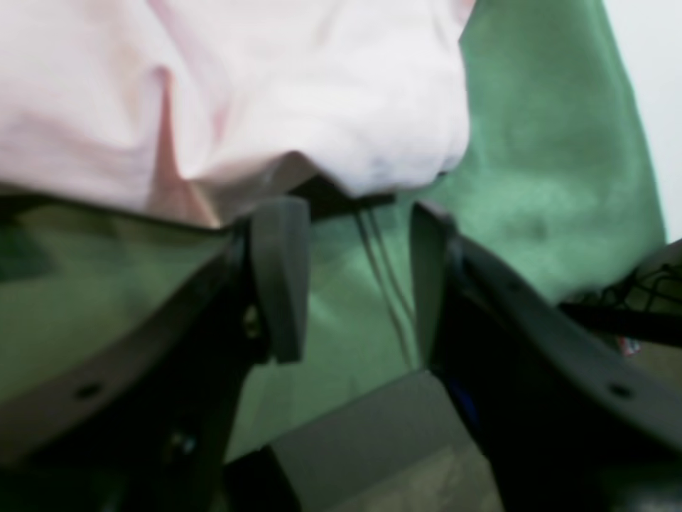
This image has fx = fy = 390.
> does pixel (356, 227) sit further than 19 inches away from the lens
No.
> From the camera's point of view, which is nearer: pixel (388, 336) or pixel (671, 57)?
Pixel (388, 336) is nearer the lens.
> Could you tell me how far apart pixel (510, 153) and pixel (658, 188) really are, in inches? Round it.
I get 4 inches.
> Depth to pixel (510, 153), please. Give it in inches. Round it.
About 9 inches.
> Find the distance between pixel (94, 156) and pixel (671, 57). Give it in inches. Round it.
Roughly 13 inches.
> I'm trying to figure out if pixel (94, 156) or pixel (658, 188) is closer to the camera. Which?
Pixel (94, 156), it seems.
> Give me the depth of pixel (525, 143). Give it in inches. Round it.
Looks like 9 inches.
